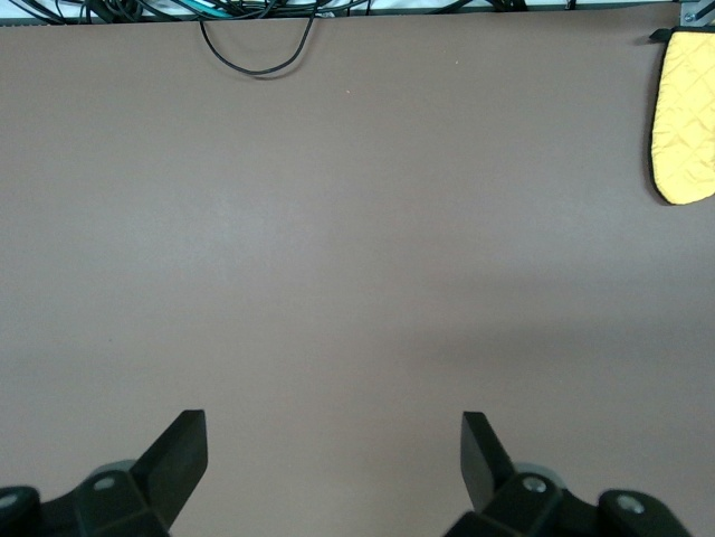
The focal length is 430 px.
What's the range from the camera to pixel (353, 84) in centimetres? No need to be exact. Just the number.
60

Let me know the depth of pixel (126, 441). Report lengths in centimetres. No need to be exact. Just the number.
63

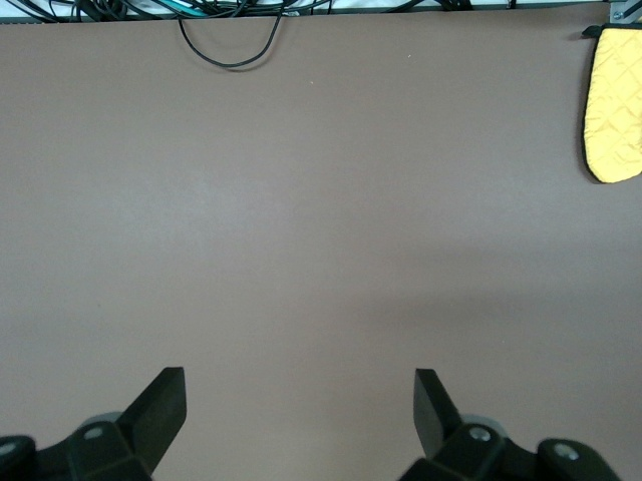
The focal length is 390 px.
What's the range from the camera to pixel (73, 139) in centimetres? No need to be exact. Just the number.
61

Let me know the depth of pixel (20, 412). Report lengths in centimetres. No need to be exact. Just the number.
63

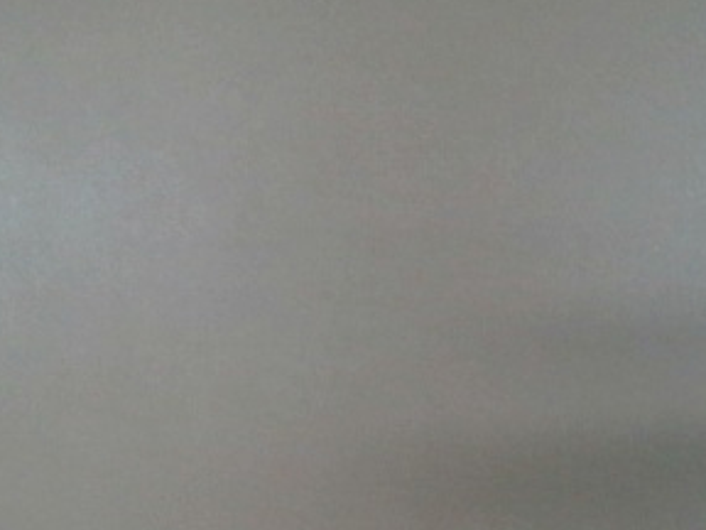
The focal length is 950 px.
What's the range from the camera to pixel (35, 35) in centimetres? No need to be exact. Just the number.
61

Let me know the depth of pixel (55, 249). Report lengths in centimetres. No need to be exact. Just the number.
60

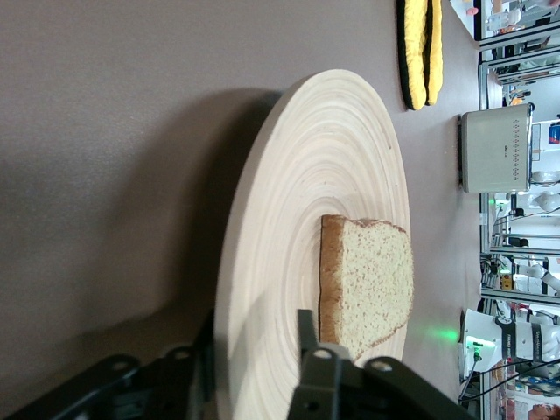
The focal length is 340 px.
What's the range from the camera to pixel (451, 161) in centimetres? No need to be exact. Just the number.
92

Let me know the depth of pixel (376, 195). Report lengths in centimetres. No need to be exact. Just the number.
32

